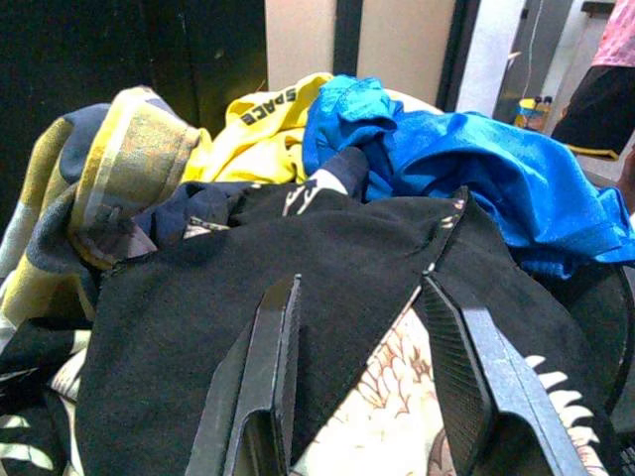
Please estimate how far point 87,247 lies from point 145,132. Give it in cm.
Around 4.8 cm

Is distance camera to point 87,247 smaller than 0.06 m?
No

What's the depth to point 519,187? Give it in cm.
Around 28.9 cm

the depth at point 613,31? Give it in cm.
Around 92.0 cm

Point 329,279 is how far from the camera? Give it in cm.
Around 15.0 cm

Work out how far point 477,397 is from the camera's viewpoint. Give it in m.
Around 0.072 m

